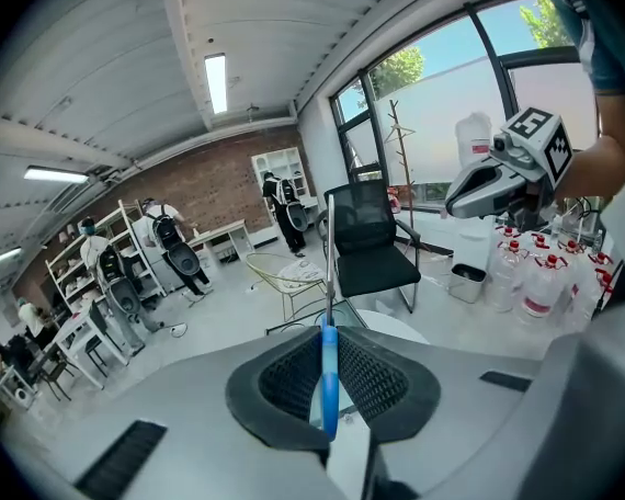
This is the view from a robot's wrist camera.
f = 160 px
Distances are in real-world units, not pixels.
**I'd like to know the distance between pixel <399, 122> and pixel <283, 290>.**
Around 257 centimeters.

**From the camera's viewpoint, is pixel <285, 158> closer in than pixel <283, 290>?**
no

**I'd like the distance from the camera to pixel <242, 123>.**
It's about 301 centimeters away.

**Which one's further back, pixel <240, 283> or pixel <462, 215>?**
Pixel <240, 283>, it's more distant.

